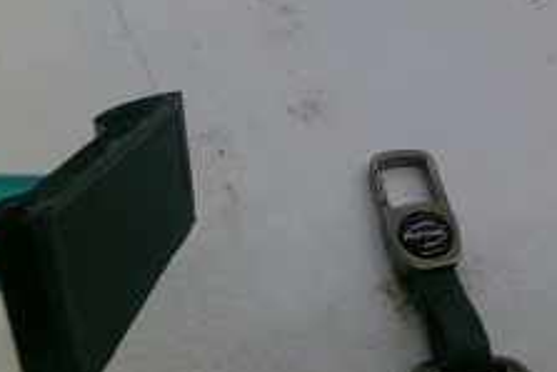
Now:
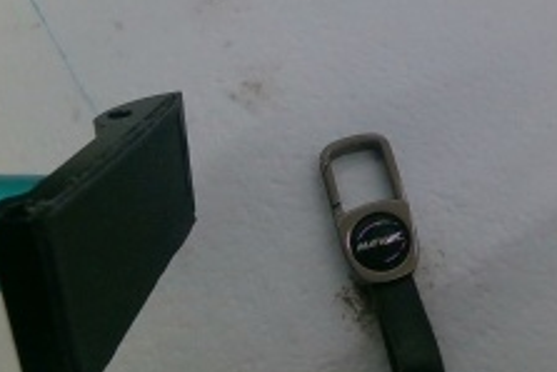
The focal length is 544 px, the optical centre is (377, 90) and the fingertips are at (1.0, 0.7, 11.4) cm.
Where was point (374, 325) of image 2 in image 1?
[414, 316]
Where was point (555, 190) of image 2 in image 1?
out of view
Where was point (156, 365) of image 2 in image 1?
[197, 328]
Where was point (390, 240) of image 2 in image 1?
[435, 234]
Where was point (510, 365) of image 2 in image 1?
[545, 368]
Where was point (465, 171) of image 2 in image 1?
[500, 193]
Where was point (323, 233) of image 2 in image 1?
[369, 230]
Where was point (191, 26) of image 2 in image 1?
[258, 53]
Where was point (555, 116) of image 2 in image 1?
out of view
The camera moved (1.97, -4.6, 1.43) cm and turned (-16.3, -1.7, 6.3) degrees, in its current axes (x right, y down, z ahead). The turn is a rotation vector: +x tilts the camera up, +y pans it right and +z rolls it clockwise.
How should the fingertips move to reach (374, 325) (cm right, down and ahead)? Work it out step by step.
Match in image 1: (414, 316)
Lens distortion: small
With the camera's turn undone = (414, 316) rotated by (16.3, 1.7, -6.3) degrees = (442, 145)
Shift in y = 145 - 325 = -180 px
Pixels from centre = 145 - 90 = 55 px
Depth = (focal length * move down - pixels from centre * move ahead) / shift = (544 * (-4.6) - 55 * 1.43) / (-180) = (-2502.4 - 78.65) / (-180) = -2581.05 / (-180) = 14.3 cm
Right of the camera = (x - centre x) * depth / focal length = (374 - 377) * 14.3 / 544 = -0.1 cm
Down from the camera = (y - centre y) * depth / focal length = (325 - 90) * 14.3 / 544 = 6.2 cm
Offset = (right, down, depth) - fingertips = (-0.1, 6.2, 14.3) - (1.0, 0.7, 11.4) = (-1.1, 5.5, 2.9) cm
If I closed now, would that point be between the fingertips? no
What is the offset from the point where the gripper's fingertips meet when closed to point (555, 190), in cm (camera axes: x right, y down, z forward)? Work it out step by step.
Match in image 1: out of view, so can't triangulate
Depth by eye: about 16.2 cm
Right of the camera = (x - centre x) * depth / focal length = (555 - 377) * 16.2 / 544 = 5.3 cm
Down from the camera = (y - centre y) * depth / focal length = (190 - 90) * 16.2 / 544 = 3.0 cm
Offset = (right, down, depth) - fingertips = (5.3, 3.0, 16.2) - (1.0, 0.7, 11.4) = (4.3, 2.3, 4.8) cm
If I closed now, would that point be between the fingertips? no
